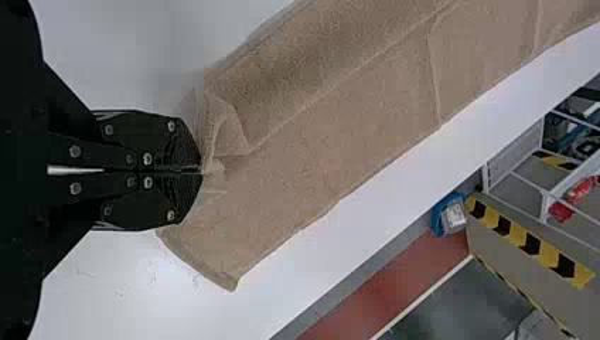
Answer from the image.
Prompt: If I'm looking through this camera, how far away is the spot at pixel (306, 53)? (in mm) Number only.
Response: 306

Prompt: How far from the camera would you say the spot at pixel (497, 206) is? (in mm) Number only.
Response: 2109

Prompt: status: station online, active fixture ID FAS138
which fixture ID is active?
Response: FAS138

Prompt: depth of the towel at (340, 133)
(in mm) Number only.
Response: 372

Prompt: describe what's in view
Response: A black gripper is holding the end of a brown cloth on a white table, with a workshop floor and striped hazard markings off to the side.

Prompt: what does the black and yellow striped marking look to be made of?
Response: Probably tape or paint

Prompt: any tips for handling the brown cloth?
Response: Grip it firmly by an edge or corner and move it slowly so it doesn't bunch up.

